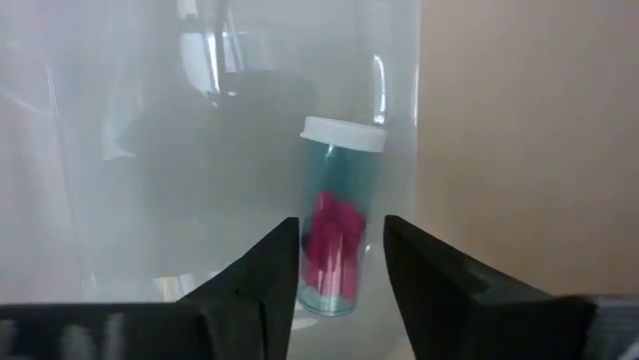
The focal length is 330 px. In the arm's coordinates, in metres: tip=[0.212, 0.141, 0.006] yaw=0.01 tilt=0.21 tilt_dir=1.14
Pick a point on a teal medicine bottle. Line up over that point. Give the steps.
Teal medicine bottle: at (337, 216)
Going straight down, the gripper lands at: (350, 233)
Offset right in the image: about -0.005 m
Offset up in the image: about 0.006 m
Image right, in the arm's axes = (cos(yaw), sin(yaw)) = (cos(0.01), sin(0.01)) = (1.000, 0.010)
Image up, in the arm's axes = (-sin(yaw), cos(yaw)) = (-0.010, 1.000)
Move = offset right * image right + offset up * image up = -0.005 * (1.000, 0.010) + 0.006 * (-0.010, 1.000) = (-0.005, 0.006) m
New position = tip + move = (0.212, 0.141) + (-0.005, 0.006) = (0.207, 0.147) m
Distance to move = sqrt((-0.005)^2 + 0.006^2) = 0.008 m
Lined up before the move (within 0.02 m)? 0.008 < 0.02, so yes
